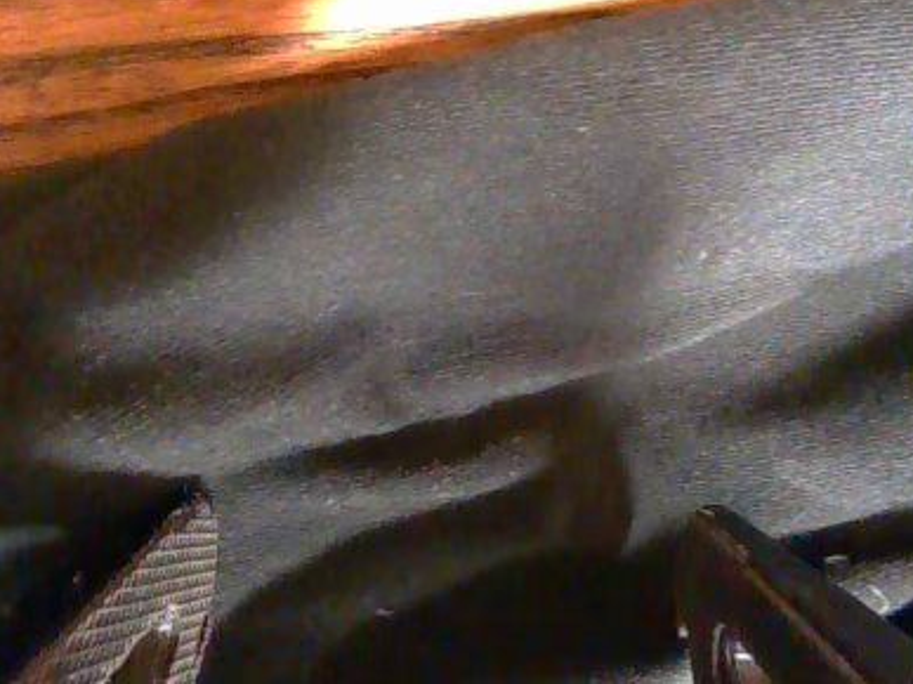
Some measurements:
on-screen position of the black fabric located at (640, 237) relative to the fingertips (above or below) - Above.
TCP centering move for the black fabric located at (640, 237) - 2 cm to the right, 3 cm up.
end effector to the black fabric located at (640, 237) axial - 2 cm.
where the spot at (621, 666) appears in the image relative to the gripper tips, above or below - Below.
